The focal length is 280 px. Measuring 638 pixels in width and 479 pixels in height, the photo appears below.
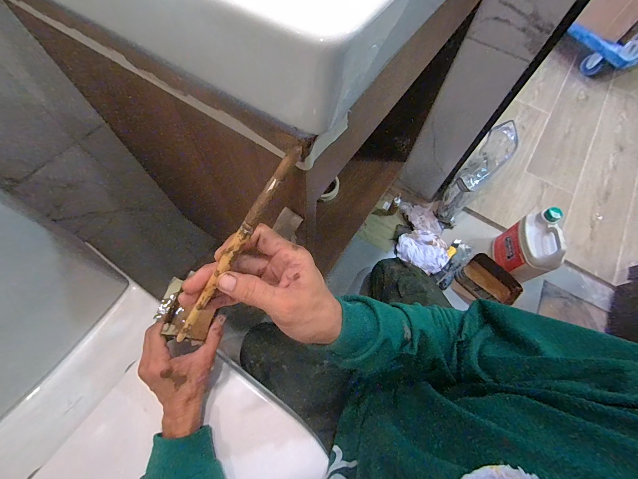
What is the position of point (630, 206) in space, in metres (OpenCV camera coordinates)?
(1.292, -0.137, 1.158)

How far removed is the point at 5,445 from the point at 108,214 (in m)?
0.397

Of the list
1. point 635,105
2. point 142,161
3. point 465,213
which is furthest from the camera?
point 635,105

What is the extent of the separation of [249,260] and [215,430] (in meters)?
0.302

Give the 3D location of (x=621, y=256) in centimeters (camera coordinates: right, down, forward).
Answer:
(114.9, 6.3, 105.9)

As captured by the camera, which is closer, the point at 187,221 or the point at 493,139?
the point at 187,221

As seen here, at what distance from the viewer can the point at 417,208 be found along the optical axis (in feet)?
3.581

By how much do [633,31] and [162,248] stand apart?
7.443 ft

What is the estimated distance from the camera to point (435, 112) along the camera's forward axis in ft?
2.734

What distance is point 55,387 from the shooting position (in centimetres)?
46.3

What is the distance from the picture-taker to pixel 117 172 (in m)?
0.556

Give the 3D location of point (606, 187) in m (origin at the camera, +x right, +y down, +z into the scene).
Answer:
(1.220, -0.219, 1.184)

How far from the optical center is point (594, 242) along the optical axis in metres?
1.073

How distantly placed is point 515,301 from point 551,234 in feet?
0.790

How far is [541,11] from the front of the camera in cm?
54.0

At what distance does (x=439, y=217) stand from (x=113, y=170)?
3.315 feet

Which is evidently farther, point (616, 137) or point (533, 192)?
point (616, 137)

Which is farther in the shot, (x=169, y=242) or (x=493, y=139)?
(x=493, y=139)

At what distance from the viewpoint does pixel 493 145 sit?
1008mm

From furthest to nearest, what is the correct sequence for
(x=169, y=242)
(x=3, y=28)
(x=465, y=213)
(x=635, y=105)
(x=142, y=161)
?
(x=635, y=105) > (x=465, y=213) > (x=169, y=242) > (x=142, y=161) > (x=3, y=28)

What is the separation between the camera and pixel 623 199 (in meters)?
1.164

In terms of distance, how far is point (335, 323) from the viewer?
0.254 metres

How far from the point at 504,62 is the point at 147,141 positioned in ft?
2.623
